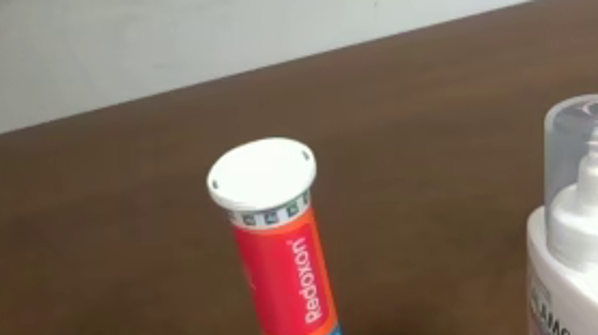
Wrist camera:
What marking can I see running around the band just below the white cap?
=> a row of small dark squares
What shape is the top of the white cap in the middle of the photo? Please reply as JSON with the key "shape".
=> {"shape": "round"}
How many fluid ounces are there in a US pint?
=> There are 16 US fluid ounces in a US pint.
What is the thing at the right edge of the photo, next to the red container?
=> a white pump bottle
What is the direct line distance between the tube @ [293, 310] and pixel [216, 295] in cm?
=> I'd say 15.4 cm.
